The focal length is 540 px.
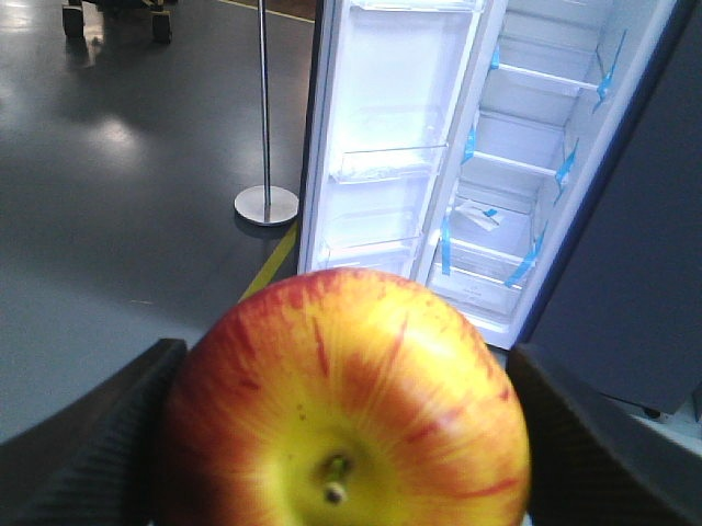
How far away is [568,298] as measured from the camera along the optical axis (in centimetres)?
150.9

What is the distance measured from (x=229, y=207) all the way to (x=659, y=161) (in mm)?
1602

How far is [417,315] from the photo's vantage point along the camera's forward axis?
0.096m

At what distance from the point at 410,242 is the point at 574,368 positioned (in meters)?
0.609

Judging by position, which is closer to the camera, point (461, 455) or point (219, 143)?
point (461, 455)

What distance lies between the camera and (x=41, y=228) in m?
2.041

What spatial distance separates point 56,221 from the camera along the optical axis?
6.825 ft

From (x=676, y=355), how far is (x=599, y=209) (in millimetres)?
516

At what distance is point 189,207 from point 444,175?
122.5cm

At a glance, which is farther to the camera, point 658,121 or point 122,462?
point 658,121

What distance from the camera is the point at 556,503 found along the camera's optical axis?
0.093m

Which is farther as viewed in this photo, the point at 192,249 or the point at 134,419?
the point at 192,249

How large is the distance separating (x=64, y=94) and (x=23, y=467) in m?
3.316

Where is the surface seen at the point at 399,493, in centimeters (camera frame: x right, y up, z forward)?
(0.8, -4.0, 8.8)

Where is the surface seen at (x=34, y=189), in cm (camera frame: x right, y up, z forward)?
(-127.9, 22.8, 222.8)

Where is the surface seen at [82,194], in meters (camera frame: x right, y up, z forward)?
(-1.090, 0.207, 2.239)

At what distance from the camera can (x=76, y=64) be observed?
3.242 meters

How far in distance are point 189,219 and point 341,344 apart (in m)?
2.196

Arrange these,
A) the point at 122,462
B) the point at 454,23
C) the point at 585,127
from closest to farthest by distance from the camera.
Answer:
the point at 122,462
the point at 454,23
the point at 585,127

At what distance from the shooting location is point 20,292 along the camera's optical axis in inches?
69.96

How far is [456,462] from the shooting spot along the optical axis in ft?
0.287

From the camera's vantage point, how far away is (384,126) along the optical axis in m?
1.261

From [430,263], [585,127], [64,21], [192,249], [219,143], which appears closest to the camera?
[585,127]
